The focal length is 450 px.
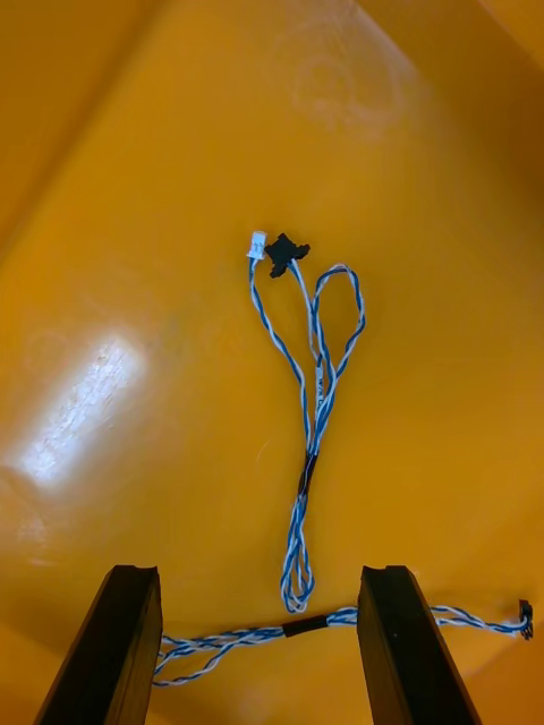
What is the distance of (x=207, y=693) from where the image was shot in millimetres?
212

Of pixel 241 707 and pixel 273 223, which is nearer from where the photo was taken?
pixel 273 223

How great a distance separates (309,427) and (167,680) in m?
0.146

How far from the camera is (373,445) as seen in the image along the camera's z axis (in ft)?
0.563

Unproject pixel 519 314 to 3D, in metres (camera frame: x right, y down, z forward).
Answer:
(0.091, -0.017, 0.157)

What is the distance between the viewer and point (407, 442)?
0.171 metres

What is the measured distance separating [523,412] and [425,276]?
0.065 metres

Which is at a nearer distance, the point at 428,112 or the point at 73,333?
the point at 428,112

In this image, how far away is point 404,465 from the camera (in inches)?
6.83

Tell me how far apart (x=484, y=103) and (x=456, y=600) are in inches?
7.57

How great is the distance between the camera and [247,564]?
18.9 centimetres

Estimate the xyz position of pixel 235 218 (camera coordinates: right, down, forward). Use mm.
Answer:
(-9, -49, 151)

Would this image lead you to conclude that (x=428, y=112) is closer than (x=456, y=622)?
Yes

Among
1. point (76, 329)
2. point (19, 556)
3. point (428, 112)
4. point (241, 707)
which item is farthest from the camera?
point (241, 707)

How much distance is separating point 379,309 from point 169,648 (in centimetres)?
17.6

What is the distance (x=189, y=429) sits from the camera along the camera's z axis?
172 millimetres

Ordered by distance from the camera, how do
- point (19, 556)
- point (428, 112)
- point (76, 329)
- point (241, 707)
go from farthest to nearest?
point (241, 707) → point (19, 556) → point (76, 329) → point (428, 112)

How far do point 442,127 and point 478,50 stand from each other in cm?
2.3

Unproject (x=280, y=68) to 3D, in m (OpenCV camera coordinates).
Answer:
(0.006, -0.092, 0.138)

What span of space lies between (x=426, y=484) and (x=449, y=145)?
123mm

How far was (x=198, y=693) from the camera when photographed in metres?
0.212

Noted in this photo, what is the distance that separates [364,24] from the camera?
0.441 ft

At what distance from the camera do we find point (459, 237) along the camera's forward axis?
0.150 m
